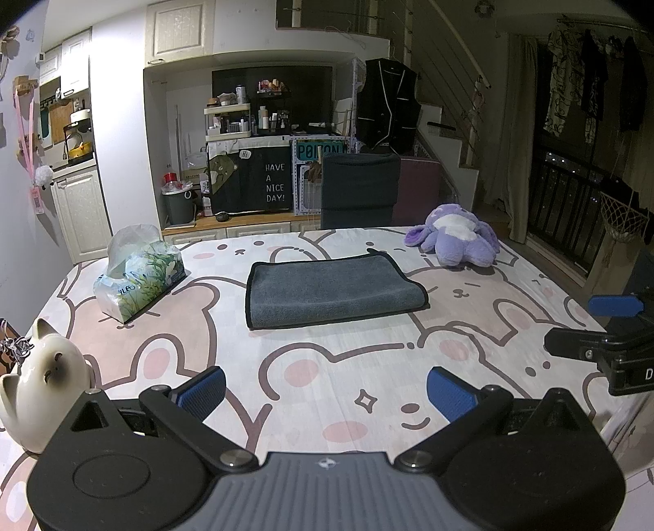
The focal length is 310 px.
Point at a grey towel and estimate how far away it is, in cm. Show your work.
Position in the image: (333, 289)
Edge pixels: (245, 298), (410, 279)
Size in the image = √((410 − 245)² + (298 − 279)²) = 166 px
Actual size ≈ 30.0 cm
Depth = focal length × actual size ÷ size in the image = 310 × 30.0 ÷ 166 = 56.0 cm
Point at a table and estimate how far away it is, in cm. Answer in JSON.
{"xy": [286, 367], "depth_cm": 39.4}
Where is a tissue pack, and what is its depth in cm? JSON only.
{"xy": [139, 277], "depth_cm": 45.3}
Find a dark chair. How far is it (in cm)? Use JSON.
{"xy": [360, 190], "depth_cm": 132.5}
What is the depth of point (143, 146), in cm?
162.1
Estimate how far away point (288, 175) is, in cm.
207.8
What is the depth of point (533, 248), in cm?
252.6
